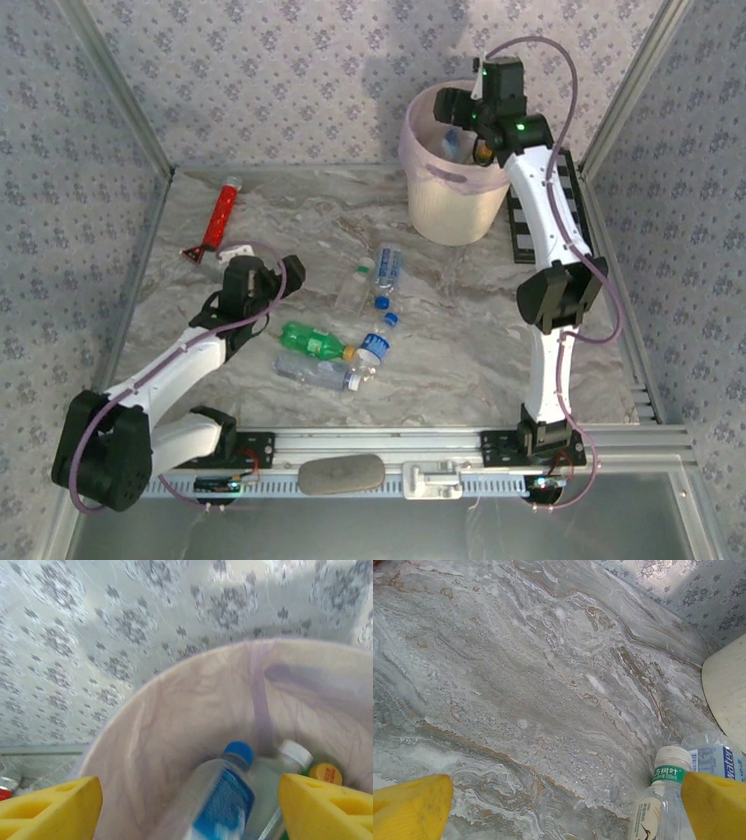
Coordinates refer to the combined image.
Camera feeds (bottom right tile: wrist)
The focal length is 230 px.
the green-labelled bottle located at (661, 794) from gripper fingertips (centimeters) = 17.9
lens-to-blue-labelled bottle located at (716, 758) distance (centimeters) = 26.0
the blue-labelled bottle located at (716, 758) left or right of hand = right
